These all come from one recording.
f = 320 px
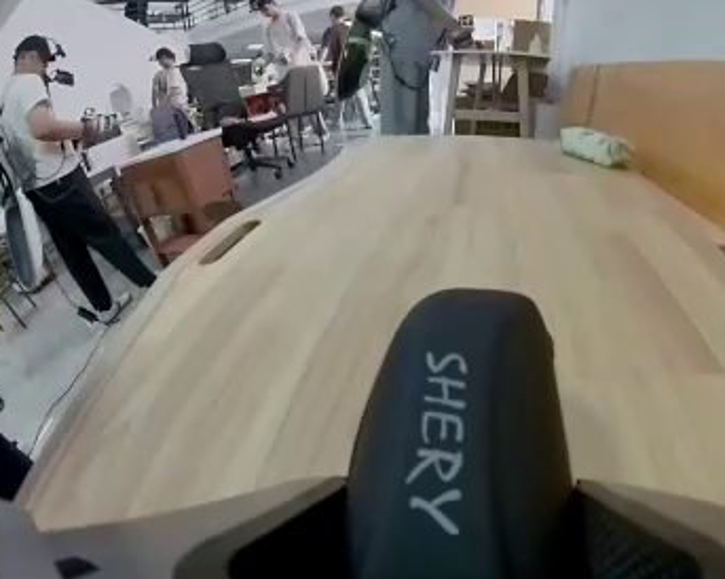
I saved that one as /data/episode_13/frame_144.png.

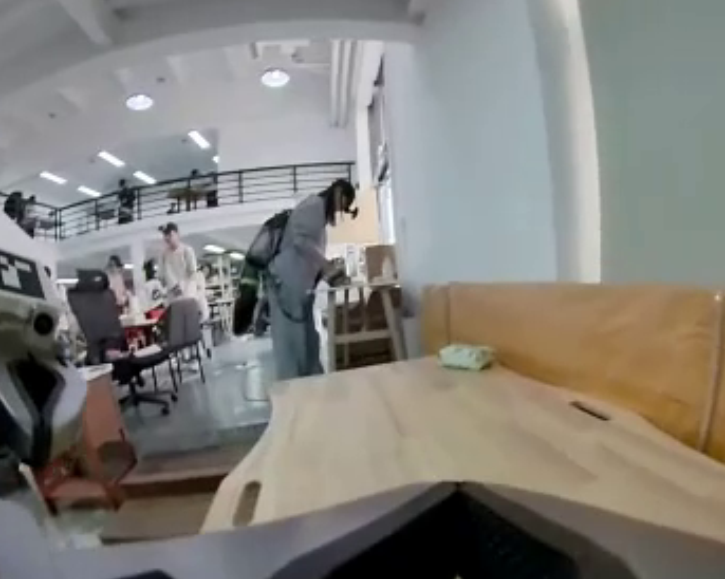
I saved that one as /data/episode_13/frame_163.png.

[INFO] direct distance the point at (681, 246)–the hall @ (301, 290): 1.860 metres
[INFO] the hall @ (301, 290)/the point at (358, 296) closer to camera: the hall @ (301, 290)
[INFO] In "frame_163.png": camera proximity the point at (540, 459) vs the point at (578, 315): the point at (540, 459)
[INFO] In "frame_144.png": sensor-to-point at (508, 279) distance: 0.272 metres
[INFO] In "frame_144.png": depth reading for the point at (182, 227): 2.108 metres
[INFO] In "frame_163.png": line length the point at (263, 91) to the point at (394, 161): 4.849 metres
